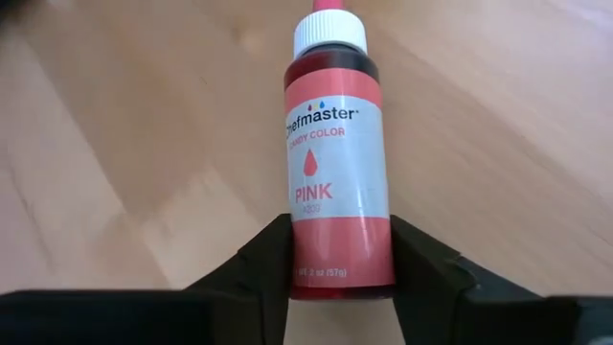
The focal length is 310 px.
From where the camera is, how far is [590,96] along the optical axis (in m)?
0.103

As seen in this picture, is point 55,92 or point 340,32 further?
point 55,92

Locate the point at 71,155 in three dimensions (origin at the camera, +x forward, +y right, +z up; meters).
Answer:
(0.158, -0.123, 0.010)

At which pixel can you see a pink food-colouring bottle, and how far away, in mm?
[335, 163], 88 mm

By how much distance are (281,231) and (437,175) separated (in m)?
0.059

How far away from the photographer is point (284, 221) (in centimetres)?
9.6

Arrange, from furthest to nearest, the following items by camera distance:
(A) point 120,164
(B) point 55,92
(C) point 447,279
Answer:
(B) point 55,92 > (A) point 120,164 > (C) point 447,279

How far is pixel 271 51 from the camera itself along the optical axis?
0.141 meters

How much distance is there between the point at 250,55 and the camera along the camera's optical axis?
0.143m

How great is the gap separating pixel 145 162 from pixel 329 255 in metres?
0.106

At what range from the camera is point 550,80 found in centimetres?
10.7

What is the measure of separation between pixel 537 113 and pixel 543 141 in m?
0.010

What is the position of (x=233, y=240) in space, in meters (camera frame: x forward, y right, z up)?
(0.124, -0.030, -0.026)

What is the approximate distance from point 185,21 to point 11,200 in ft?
0.431

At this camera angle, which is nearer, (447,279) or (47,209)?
(447,279)

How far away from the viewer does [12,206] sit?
0.161 meters

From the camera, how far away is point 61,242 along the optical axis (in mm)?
146

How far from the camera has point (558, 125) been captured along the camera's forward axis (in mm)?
103
